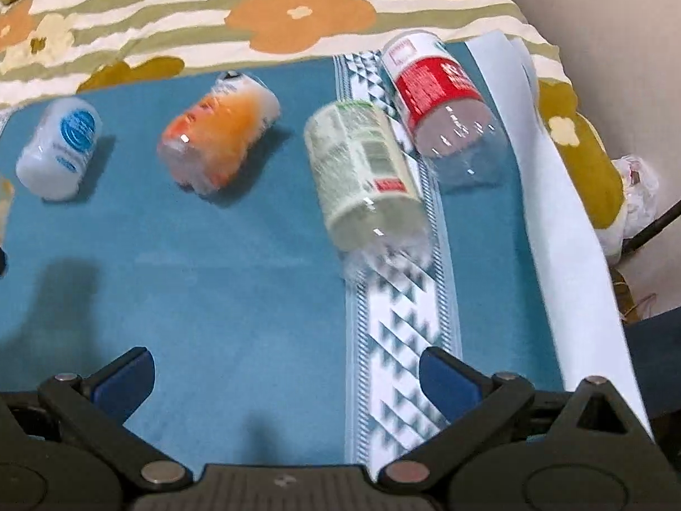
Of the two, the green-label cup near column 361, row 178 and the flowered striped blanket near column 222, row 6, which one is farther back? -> The flowered striped blanket, I'd say.
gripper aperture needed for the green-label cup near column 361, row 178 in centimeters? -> 5.7 centimeters, roughly.
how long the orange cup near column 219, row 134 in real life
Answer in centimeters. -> It measures roughly 9.5 centimeters.
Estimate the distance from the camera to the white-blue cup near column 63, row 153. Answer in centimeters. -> It's about 29.1 centimeters away.
